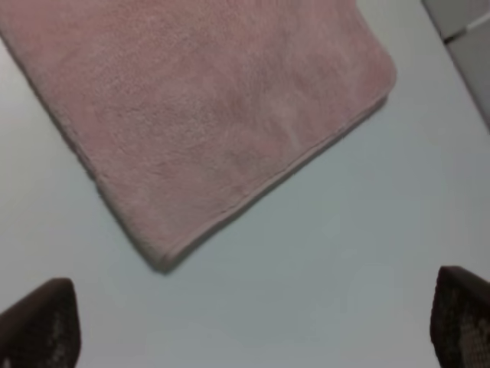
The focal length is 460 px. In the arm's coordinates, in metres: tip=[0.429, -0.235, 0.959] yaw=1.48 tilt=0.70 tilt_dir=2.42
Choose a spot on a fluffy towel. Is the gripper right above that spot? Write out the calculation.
Fluffy towel: at (189, 103)
Where the gripper would land: (105, 279)
Gap right in the picture ≈ 0.052 m
Gap up in the picture ≈ 0.127 m
Picture right, in the arm's axes = (cos(yaw), sin(yaw)) = (cos(1.48), sin(1.48)) = (0.091, 0.996)
Picture up, in the arm's axes = (-sin(yaw), cos(yaw)) = (-0.996, 0.091)
Move = gap right × picture right + gap up × picture up = 0.052 × (0.091, 0.996) + 0.127 × (-0.996, 0.091) = (-0.122, 0.063) m
Goal = tip + move = (0.429, -0.235) + (-0.122, 0.063) = (0.307, -0.172) m
Distance to move = √((-0.122)² + 0.063²) = 0.137 m
Lined up (within 0.02 m)? 0.137 ≥ 0.02, so no
